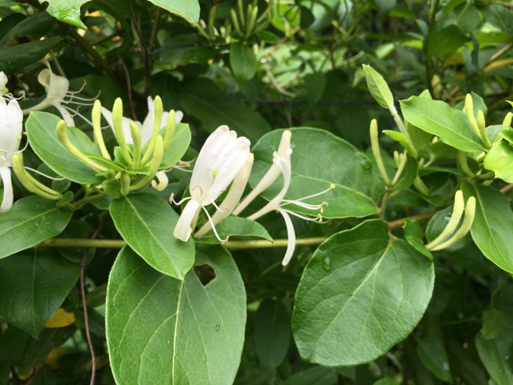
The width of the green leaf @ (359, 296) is 3 cm.
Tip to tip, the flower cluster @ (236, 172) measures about 4 cm.
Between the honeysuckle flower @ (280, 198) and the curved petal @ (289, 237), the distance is 1 cm.
